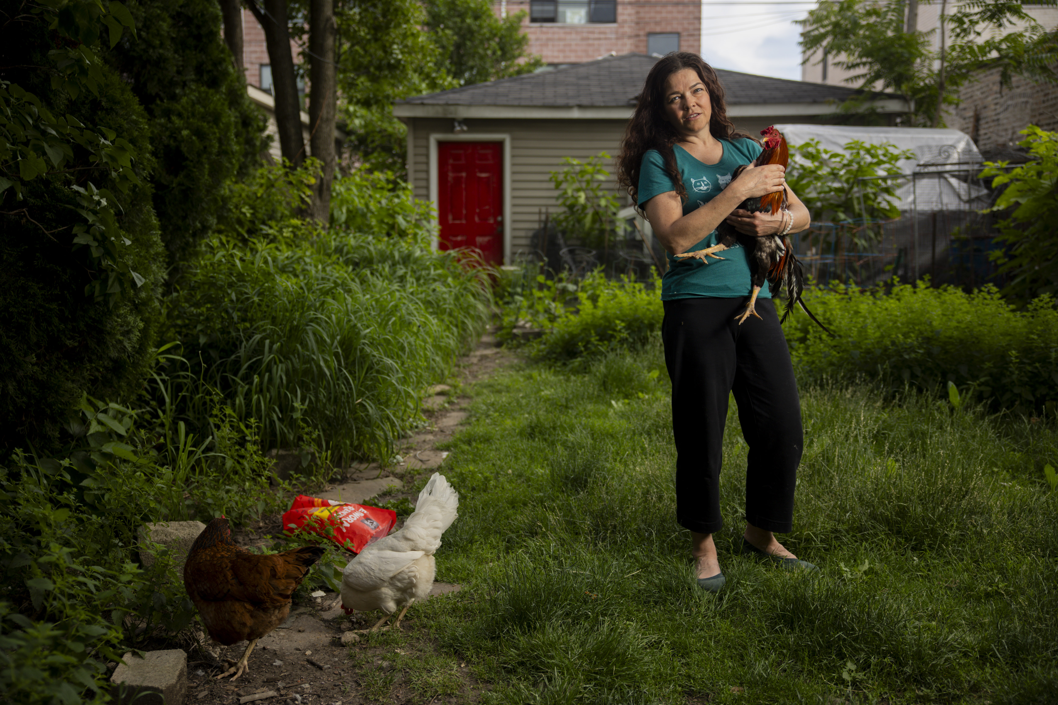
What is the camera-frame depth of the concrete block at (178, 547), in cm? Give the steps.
Opposite edges: (146, 525), (205, 525)
Real size across the line of sight ≈ 22.6 cm
Size in pixels = 205 − 146 = 59 px
Focal length ≈ 680 px
Depth = focal length × real size ÷ size in pixels = 680 × 22.6 ÷ 59 = 260.5 cm
